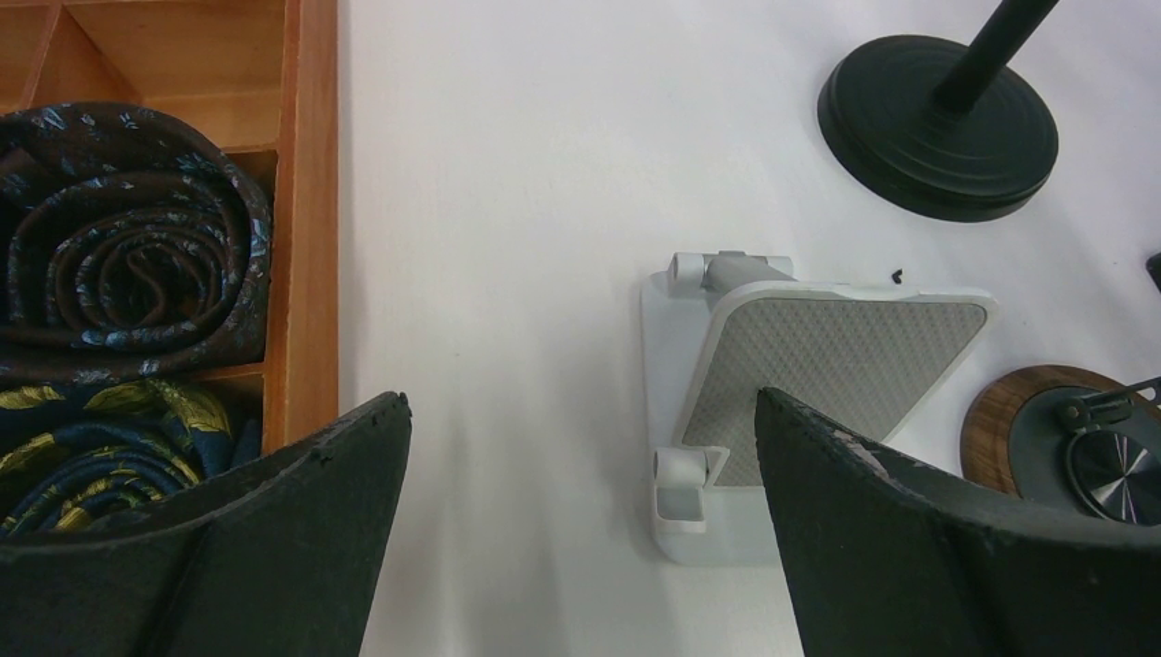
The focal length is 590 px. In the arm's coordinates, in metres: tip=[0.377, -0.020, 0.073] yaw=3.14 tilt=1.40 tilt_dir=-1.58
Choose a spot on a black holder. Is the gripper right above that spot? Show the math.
Black holder: at (937, 123)
Spot straight below the gripper: (577, 474)
Gap right in the picture ~ 0.169 m
Gap up in the picture ~ 0.161 m
Picture right, in the arm's axes = (cos(yaw), sin(yaw)) = (cos(3.14), sin(3.14)) = (-1.000, 0.002)
Picture up, in the arm's axes = (-sin(yaw), cos(yaw)) = (-0.002, -1.000)
Move = gap right * picture right + gap up * picture up = 0.169 * (-1.000, 0.002) + 0.161 * (-0.002, -1.000) = (-0.169, -0.161) m
Target = tip + move = (0.377, -0.020) + (-0.169, -0.161) = (0.208, -0.181) m
Length of the move = sqrt((-0.169)**2 + (-0.161)**2) = 0.233 m
Lined up (within 0.02 m)? 0.233 >= 0.02, so no
